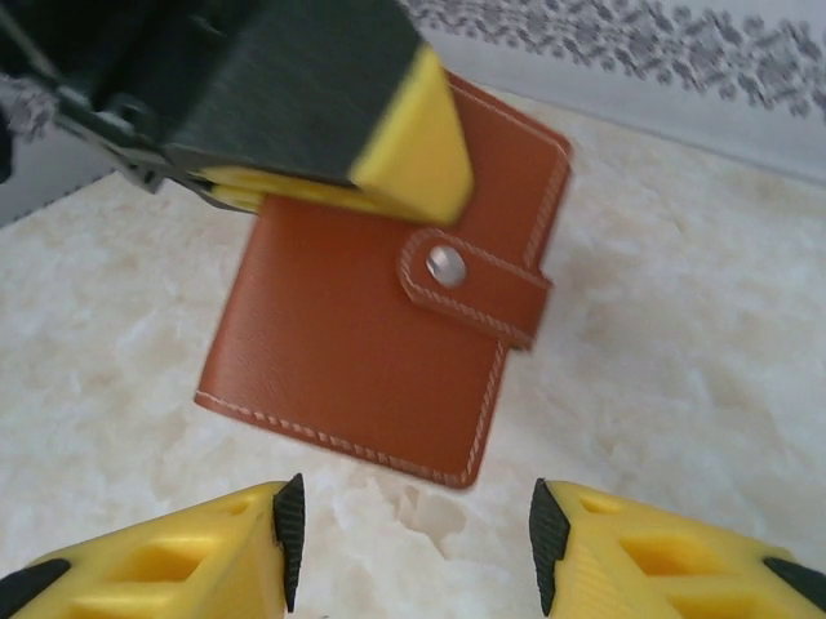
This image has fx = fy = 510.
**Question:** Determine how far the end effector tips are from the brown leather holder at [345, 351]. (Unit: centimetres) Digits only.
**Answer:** 4.2

